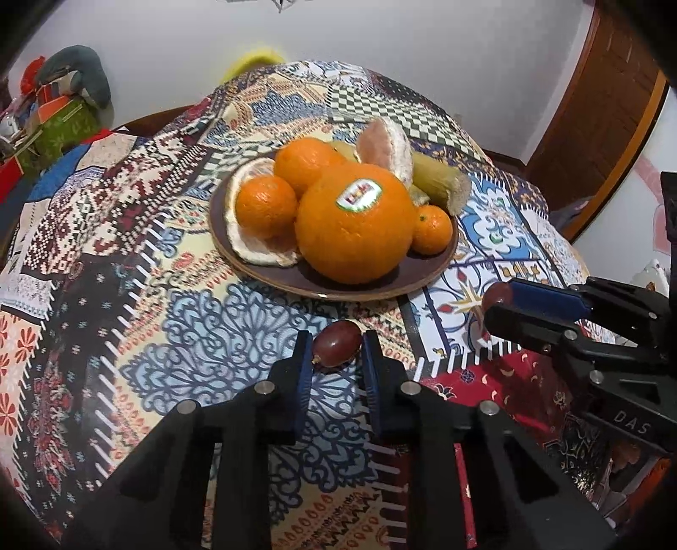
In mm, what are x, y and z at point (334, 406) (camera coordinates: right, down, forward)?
(-2, 64, 114)

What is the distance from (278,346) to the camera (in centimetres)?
13.0

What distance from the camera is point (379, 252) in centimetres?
12.1

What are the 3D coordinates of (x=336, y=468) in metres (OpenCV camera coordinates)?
(-0.001, 0.086, 0.090)

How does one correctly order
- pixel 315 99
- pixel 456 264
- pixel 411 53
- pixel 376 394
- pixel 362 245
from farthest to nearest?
pixel 411 53 > pixel 315 99 > pixel 456 264 > pixel 362 245 > pixel 376 394

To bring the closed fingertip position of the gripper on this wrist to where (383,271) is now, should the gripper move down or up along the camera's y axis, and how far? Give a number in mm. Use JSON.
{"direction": "up", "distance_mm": 35}

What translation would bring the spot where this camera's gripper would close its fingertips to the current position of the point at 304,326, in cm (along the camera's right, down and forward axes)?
(-1.9, -0.5, 0.9)

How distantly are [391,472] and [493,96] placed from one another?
201.8 cm

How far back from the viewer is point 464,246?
19.8 cm

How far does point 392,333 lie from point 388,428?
8.2 centimetres

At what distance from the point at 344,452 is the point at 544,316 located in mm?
113

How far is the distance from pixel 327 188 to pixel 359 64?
1.416 meters

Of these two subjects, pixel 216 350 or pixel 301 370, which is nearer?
pixel 301 370

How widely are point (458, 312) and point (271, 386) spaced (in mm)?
126

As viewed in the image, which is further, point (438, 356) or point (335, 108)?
point (335, 108)

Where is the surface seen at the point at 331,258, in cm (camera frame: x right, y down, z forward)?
(-0.4, -0.7, 12.3)

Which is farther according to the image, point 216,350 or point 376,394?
point 216,350

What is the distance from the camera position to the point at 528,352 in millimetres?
138

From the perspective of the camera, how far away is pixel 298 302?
147mm

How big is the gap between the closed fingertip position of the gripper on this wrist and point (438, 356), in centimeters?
5.8

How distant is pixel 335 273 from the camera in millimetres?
129

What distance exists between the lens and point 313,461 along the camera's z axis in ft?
0.304

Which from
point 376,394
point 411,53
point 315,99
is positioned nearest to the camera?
point 376,394

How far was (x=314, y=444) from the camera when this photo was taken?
9.9cm

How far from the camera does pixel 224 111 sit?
0.925 feet

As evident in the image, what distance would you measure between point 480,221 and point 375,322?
0.520 ft

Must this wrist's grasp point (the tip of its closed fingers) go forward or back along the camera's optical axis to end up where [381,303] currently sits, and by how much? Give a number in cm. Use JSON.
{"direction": "forward", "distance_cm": 2.8}
